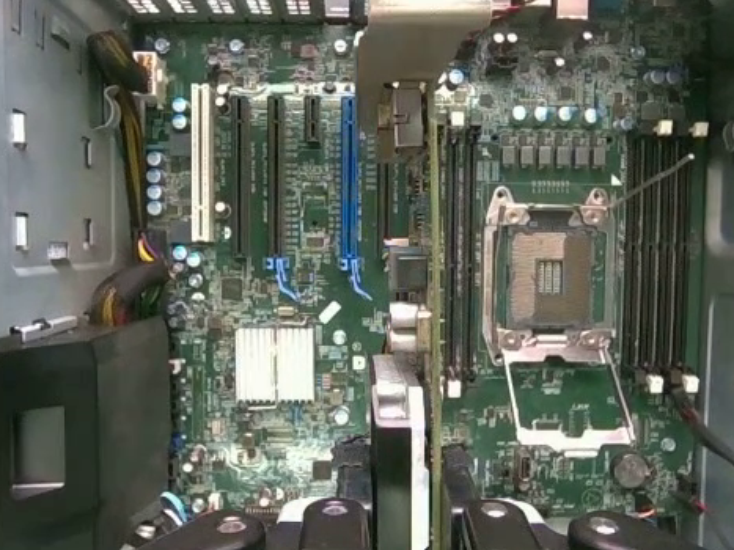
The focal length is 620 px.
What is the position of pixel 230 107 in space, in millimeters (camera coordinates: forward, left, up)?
(347, 77, 94)

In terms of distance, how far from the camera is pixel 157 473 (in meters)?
0.315

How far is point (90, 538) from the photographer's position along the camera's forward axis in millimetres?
242

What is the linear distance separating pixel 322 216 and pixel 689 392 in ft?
0.757

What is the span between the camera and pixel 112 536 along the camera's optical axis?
0.849 feet

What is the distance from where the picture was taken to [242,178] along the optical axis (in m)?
0.348

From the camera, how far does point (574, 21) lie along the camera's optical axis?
32.7 cm

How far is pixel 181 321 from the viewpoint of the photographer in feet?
1.159

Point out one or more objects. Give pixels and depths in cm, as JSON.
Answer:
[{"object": "gpu", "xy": [398, 524], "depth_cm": 12.5}]

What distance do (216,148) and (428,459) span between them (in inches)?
10.28

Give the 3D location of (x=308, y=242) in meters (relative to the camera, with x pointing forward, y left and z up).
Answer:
(0.353, 0.033, 0.018)

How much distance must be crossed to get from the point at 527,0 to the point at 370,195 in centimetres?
13.2

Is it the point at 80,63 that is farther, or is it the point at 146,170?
the point at 146,170

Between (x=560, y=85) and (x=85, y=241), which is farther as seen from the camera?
(x=560, y=85)

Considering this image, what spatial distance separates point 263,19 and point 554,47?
0.165m

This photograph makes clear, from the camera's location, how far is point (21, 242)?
0.233 m

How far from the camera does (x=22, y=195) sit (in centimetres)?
23.3

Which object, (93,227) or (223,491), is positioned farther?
(223,491)
